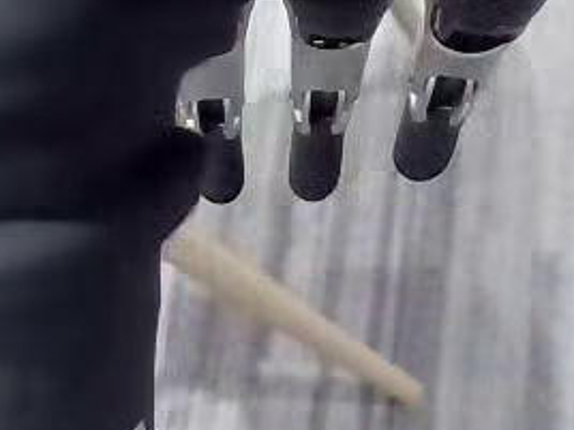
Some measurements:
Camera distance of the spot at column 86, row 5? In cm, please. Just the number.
4.6
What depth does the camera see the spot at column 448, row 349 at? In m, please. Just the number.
0.583
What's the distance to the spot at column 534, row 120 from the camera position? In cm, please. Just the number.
64.3
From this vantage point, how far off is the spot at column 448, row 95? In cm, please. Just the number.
13.8
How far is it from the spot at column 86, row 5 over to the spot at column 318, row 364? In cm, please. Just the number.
61.8
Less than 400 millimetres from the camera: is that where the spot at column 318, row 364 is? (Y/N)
N
